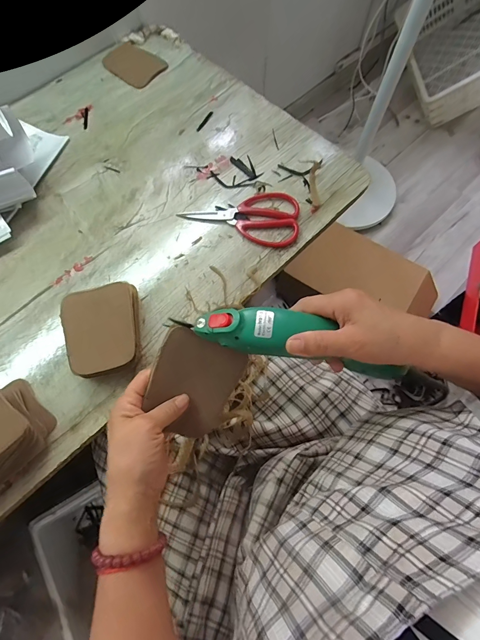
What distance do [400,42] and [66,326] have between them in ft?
3.23

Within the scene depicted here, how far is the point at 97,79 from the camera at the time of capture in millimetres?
673

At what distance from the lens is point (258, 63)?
1.06 m

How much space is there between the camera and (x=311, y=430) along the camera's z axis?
0.43 m

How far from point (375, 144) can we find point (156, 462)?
58.49 inches

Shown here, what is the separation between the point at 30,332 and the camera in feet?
1.53

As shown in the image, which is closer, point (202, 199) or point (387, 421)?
point (387, 421)

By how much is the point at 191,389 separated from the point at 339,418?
208 millimetres

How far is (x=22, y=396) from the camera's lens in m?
0.43

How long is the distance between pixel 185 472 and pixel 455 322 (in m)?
0.88

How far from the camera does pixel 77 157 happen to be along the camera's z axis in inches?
23.32

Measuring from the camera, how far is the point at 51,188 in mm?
567

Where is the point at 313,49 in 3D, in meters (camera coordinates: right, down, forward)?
(0.310, -1.145, 1.403)

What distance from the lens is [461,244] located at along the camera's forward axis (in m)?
1.17

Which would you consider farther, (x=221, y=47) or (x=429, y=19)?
(x=429, y=19)

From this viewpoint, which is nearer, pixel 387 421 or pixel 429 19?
pixel 387 421

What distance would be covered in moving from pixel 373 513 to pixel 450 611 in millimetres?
58

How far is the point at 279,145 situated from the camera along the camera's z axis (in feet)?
1.97

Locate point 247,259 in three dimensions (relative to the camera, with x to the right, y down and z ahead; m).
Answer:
(0.012, -0.093, 0.508)

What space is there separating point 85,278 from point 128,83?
1.470 ft

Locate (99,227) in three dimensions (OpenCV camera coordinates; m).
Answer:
(-0.228, -0.150, 0.538)

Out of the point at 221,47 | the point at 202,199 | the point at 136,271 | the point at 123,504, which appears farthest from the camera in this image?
the point at 221,47

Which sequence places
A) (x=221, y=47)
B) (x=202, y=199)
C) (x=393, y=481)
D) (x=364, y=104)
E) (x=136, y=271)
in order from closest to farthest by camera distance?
(x=393, y=481) → (x=136, y=271) → (x=202, y=199) → (x=221, y=47) → (x=364, y=104)
